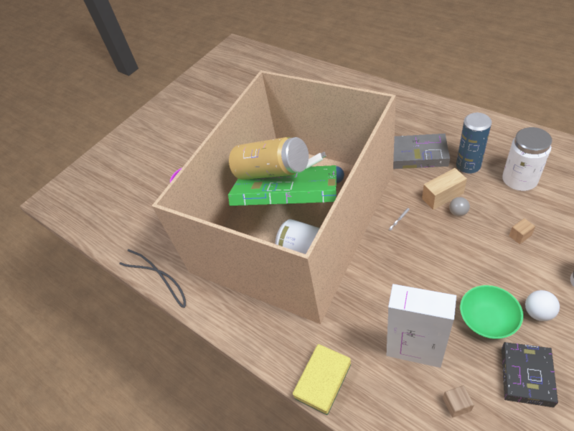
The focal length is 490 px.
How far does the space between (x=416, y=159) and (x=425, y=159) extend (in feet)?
0.066

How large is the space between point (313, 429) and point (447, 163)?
0.849m

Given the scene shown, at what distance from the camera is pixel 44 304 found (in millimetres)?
1813

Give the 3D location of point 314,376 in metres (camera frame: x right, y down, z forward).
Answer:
(0.046, 0.268, 0.813)

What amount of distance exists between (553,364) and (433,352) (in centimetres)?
19.0

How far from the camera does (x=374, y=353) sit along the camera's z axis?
84.8cm

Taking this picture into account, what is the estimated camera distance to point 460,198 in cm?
98.1

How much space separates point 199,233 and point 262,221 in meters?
0.247

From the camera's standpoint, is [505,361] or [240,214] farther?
[240,214]

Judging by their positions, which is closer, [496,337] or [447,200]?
[496,337]

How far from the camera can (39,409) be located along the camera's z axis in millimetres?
1563

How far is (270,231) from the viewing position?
1044 millimetres

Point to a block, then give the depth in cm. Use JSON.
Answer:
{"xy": [521, 230], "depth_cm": 92.2}

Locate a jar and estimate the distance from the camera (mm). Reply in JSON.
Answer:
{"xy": [269, 158], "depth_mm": 868}

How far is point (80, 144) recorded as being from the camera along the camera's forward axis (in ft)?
7.790

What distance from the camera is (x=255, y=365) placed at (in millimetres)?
866

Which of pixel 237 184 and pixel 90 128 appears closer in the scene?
pixel 237 184

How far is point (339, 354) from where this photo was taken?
83.0 cm

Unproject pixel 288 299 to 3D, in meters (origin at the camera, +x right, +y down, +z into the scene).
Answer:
(0.002, 0.153, 0.881)
